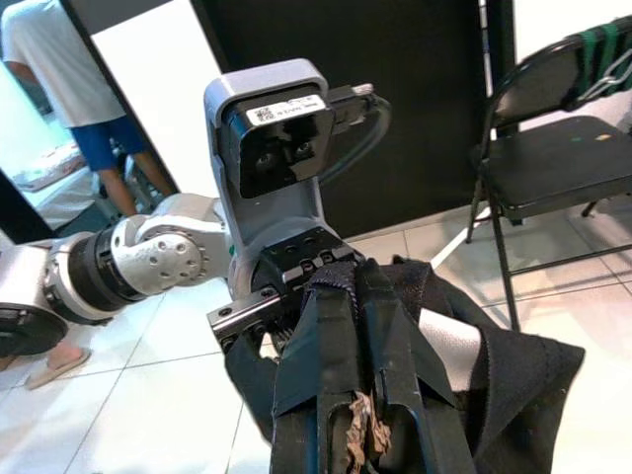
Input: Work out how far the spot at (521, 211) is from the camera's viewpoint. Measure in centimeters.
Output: Roughly 87.4 cm.
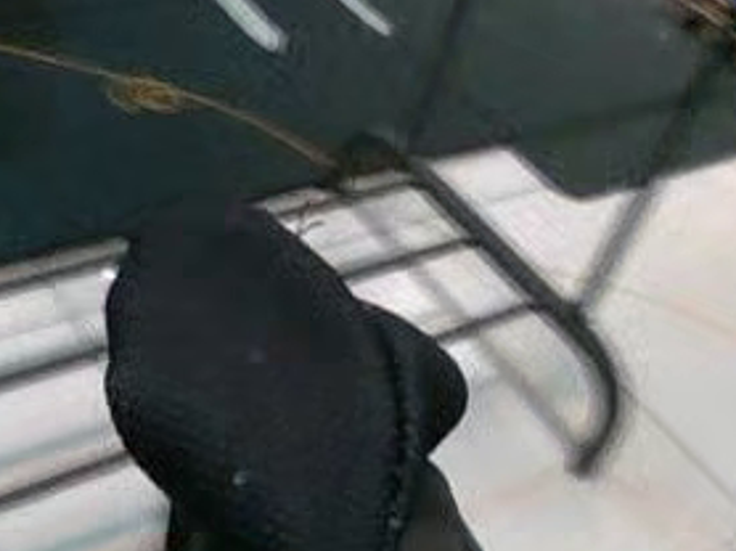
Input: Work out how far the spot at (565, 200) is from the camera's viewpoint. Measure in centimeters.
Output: Roughly 142.6 cm.
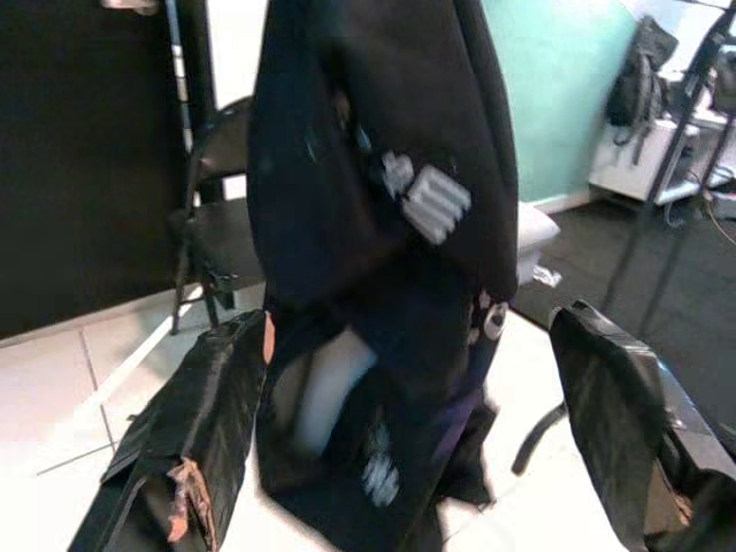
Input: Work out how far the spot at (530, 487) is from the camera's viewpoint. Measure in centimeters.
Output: Roughly 91.0 cm.
